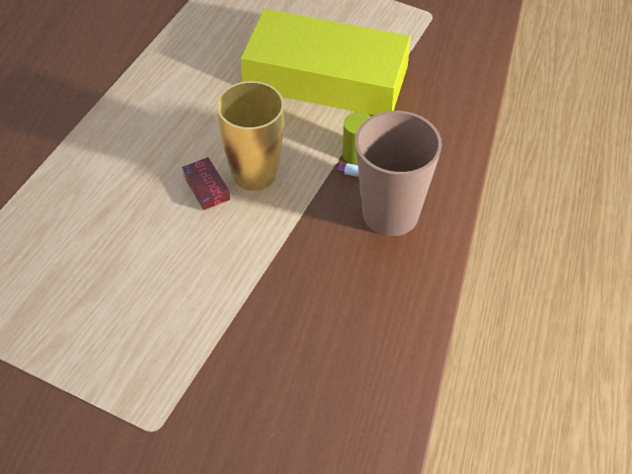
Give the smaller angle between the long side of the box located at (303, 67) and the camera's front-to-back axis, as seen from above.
About 75°
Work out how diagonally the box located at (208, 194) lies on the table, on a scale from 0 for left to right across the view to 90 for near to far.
About 62°
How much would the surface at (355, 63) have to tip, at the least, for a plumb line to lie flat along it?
About 90°
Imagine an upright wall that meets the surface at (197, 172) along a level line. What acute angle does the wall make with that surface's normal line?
About 0°
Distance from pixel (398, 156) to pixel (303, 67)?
About 16.0 cm
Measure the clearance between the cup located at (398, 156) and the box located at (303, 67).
About 9.7 cm
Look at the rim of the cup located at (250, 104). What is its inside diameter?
About 6.0 cm
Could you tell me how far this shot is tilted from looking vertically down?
About 37°
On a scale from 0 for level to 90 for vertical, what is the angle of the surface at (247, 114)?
About 86°
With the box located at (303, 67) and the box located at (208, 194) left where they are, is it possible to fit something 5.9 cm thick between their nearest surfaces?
Yep
